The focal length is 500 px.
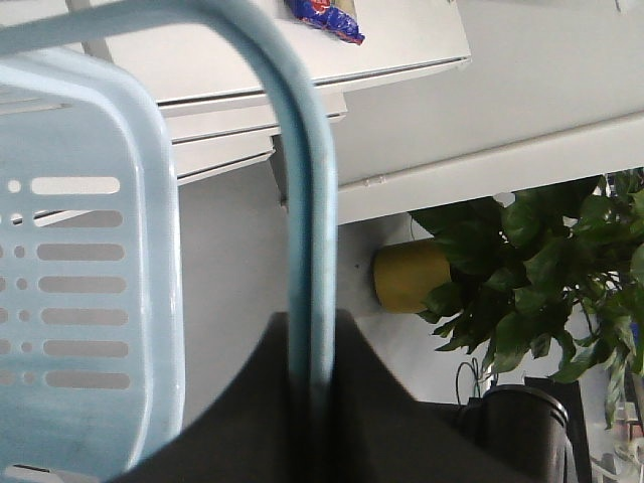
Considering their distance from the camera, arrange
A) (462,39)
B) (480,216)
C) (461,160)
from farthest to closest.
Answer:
(480,216)
(461,160)
(462,39)

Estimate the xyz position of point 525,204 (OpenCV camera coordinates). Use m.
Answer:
(0.560, -0.043, 1.310)

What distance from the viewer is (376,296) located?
1793mm

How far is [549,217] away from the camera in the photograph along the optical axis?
1.366 metres

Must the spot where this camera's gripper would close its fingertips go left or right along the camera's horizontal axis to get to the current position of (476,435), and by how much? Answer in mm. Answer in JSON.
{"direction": "right", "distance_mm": 117}

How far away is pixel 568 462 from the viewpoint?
1.276ft

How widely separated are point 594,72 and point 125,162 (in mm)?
1045

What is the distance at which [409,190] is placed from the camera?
128.7 centimetres

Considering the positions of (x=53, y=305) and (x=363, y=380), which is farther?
(x=53, y=305)

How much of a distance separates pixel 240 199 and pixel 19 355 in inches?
45.36

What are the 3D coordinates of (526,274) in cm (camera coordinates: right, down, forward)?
(57.8, 14.2, 134.6)

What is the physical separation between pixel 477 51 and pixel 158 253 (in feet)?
3.299

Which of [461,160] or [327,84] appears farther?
[461,160]

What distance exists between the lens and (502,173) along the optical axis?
115.7cm

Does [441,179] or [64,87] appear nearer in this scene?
[64,87]

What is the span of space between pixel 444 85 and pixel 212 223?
0.662 metres

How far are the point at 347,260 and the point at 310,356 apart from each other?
1594mm

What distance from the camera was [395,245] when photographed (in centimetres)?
181.1

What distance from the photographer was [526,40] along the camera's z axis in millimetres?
1032

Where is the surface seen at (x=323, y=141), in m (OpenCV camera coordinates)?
(0.002, -0.014, 0.086)

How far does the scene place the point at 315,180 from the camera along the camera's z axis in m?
0.087

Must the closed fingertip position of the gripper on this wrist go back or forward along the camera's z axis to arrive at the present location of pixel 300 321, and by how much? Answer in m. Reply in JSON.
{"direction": "back", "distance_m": 0.028}

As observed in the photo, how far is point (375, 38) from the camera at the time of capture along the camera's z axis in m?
0.661

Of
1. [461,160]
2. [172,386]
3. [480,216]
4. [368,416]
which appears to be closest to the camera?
[368,416]

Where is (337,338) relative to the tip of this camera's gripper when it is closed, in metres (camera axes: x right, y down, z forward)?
(0.005, -0.005, -0.012)

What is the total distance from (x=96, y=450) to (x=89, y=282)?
8.4 centimetres

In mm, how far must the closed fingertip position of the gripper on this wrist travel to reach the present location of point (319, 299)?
33
